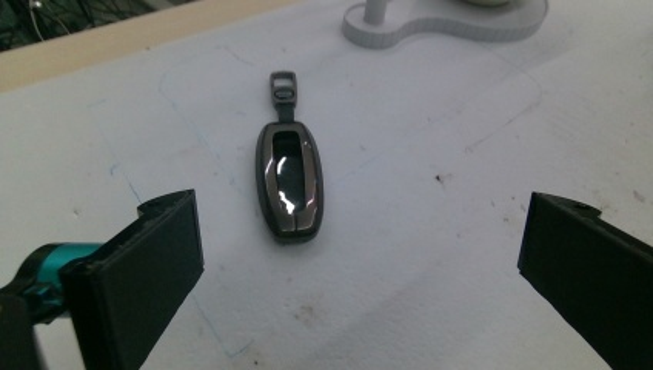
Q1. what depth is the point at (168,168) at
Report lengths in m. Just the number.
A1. 0.221

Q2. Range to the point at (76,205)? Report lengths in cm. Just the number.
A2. 20.0

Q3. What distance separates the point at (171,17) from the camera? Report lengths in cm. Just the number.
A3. 33.7

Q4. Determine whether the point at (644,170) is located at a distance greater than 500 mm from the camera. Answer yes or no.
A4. no

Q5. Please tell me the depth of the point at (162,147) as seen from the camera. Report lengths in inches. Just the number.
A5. 9.1

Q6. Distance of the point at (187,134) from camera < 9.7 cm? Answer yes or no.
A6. no

